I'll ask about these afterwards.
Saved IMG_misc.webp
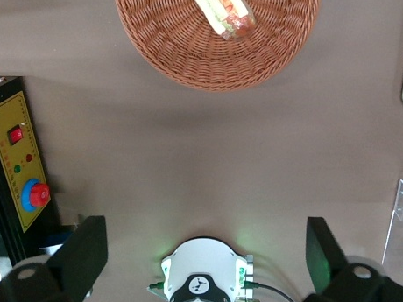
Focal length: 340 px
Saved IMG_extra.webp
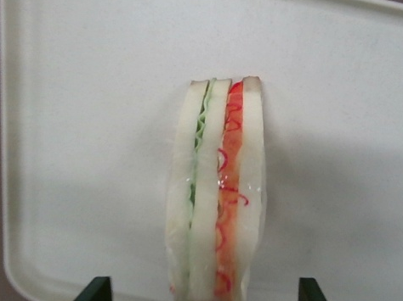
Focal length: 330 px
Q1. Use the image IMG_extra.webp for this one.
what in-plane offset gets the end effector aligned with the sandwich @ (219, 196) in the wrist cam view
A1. right 0.6 cm; up 4.4 cm

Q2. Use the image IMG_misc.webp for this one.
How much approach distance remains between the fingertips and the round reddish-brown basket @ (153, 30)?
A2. 39.6 cm

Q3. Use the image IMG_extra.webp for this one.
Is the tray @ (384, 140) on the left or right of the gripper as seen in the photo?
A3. right

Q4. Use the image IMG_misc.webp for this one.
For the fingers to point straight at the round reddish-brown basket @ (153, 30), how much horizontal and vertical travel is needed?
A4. left 11.3 cm; up 11.9 cm

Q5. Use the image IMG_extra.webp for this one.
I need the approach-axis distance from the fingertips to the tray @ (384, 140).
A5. 6.8 cm

